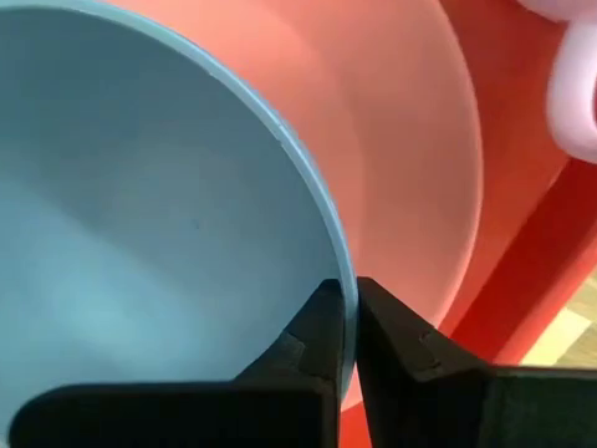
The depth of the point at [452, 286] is 16.3 centimeters.
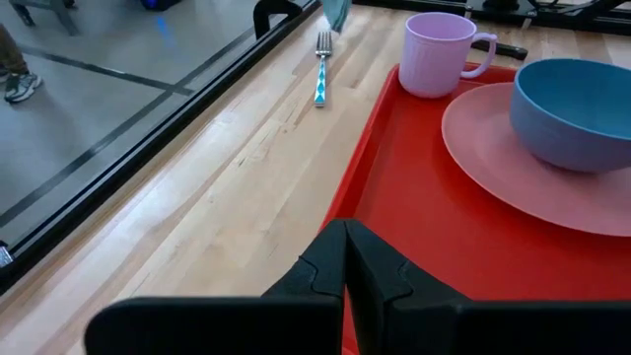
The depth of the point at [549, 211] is 30.8 centimeters.
